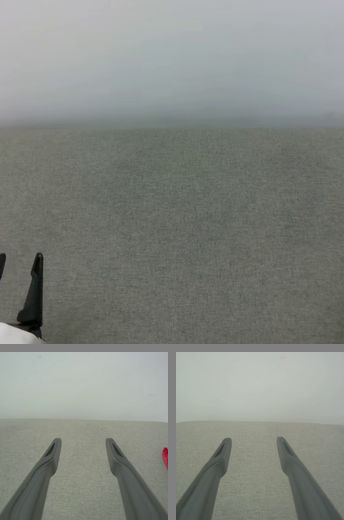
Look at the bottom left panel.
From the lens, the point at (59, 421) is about 20 inches away.
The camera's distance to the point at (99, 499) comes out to 9 inches.
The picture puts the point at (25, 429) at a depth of 17 inches.
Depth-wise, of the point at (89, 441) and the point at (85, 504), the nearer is the point at (85, 504).
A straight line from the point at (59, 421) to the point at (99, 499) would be 14 inches long.
